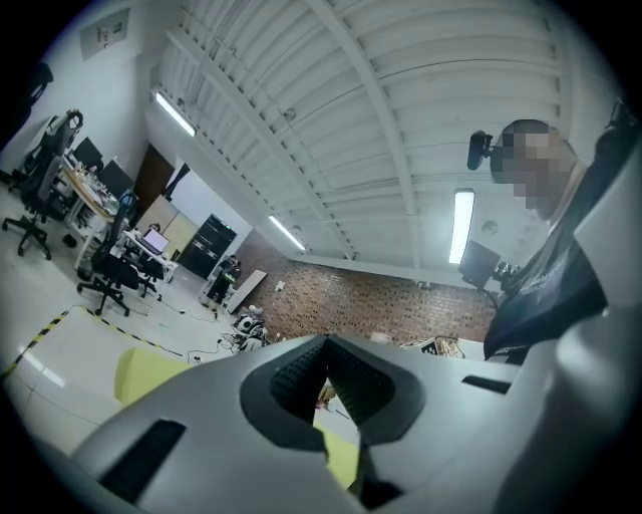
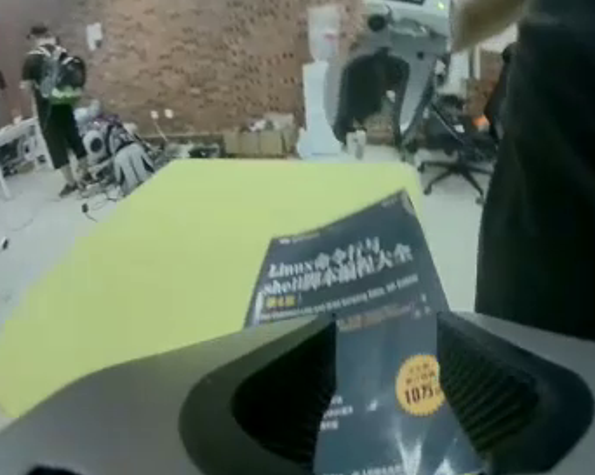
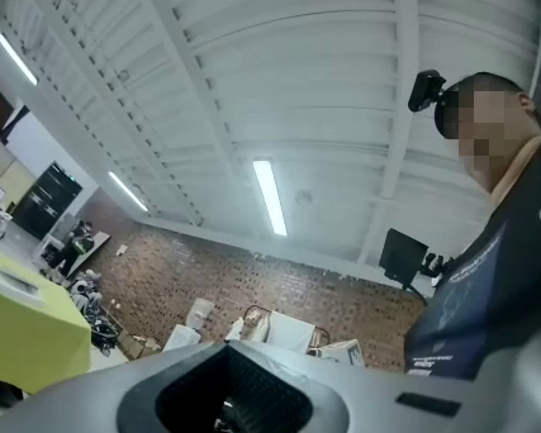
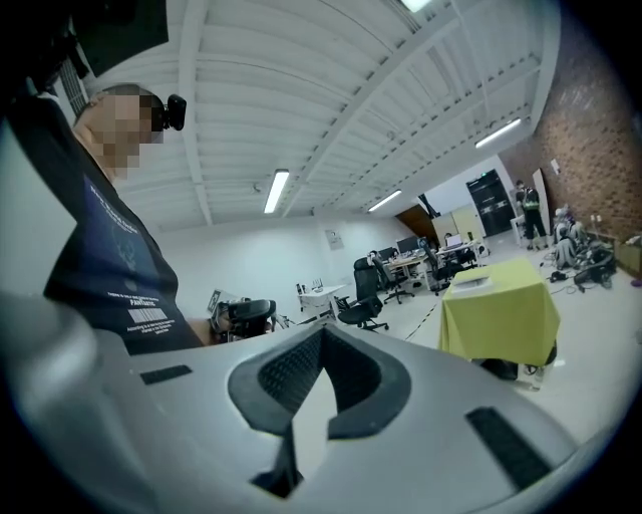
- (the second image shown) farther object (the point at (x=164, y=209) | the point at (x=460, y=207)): point at (x=460, y=207)
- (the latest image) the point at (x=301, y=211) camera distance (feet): 13.4
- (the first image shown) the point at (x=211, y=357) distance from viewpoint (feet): 4.9
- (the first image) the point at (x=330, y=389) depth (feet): 5.9
